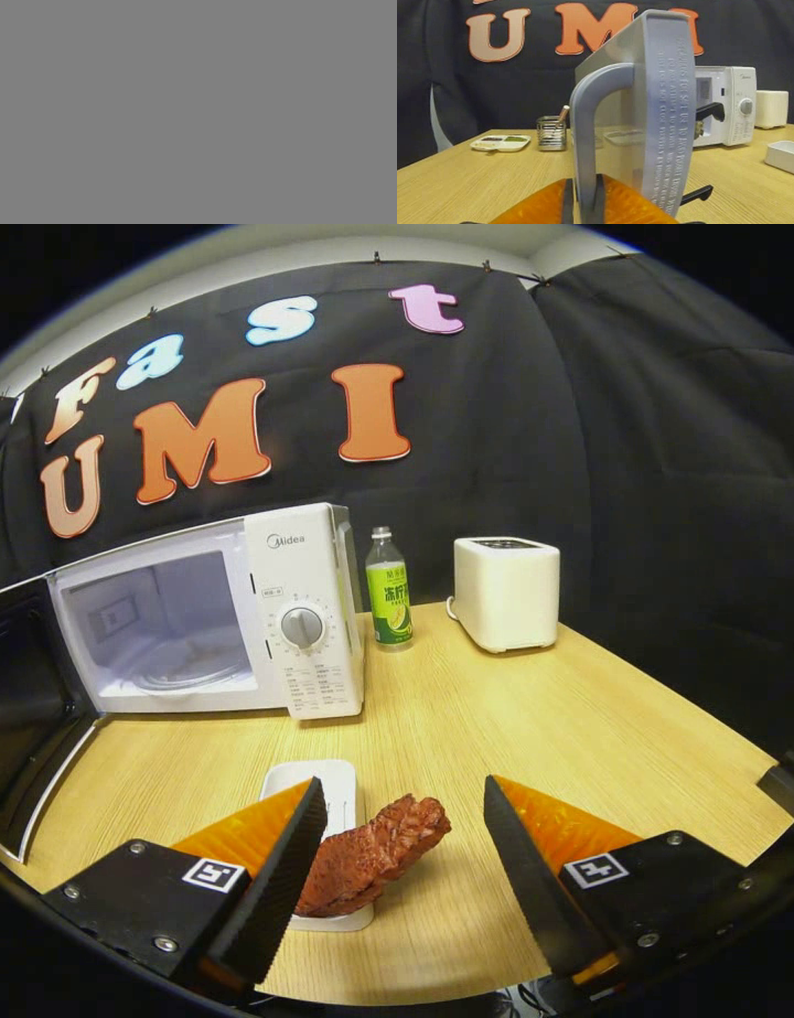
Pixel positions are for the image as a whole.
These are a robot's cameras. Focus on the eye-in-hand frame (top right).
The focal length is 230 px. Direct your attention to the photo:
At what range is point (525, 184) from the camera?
365 millimetres

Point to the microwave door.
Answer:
(705, 92)

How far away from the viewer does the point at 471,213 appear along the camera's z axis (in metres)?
0.25

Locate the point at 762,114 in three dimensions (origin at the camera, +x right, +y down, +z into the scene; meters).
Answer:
(0.551, 0.019, 0.572)

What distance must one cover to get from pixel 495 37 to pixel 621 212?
101.9 cm

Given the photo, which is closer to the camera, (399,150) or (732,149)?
(732,149)

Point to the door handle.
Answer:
(587, 136)

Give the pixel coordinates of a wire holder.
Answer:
[552,132]

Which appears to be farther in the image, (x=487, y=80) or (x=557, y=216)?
(x=487, y=80)

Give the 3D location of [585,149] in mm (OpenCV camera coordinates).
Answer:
(-6, 24, 122)

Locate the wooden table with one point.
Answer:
(459, 185)

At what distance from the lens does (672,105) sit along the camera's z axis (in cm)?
11.4

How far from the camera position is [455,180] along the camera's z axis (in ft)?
1.15

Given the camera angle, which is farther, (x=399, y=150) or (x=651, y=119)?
(x=399, y=150)

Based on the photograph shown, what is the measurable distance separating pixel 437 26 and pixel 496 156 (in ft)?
3.00

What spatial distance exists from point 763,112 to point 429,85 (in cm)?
144.2

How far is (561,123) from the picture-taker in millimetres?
594

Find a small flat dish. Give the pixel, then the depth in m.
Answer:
[500,142], 0.610 m

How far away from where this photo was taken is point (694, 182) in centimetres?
32.8

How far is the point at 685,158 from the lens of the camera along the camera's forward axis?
4.72 inches

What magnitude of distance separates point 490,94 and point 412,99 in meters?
0.41

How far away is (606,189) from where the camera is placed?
0.13 metres
